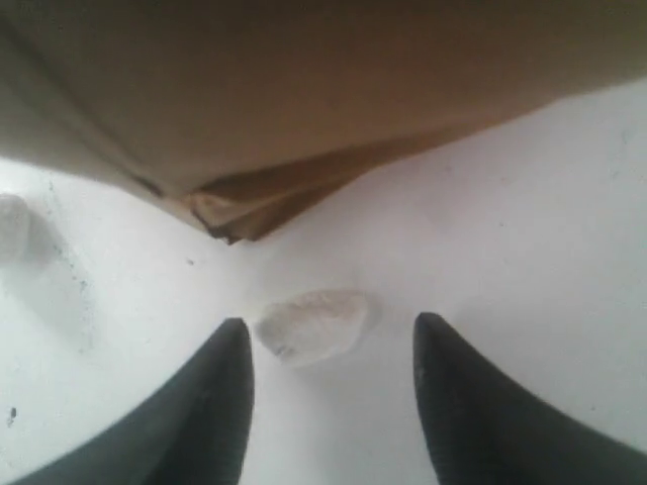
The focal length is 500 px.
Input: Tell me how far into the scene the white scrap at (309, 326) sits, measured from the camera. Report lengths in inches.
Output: 5.4 in or so.
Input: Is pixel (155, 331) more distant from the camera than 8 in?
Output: no
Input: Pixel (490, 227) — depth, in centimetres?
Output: Somewhere near 13.6 cm.
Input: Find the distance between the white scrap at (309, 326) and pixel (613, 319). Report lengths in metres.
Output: Roughly 0.082 m in a straight line.
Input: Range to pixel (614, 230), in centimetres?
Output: I'd say 13.5 cm.
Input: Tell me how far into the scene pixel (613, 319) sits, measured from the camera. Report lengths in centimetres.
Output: Estimated at 13.5 cm.
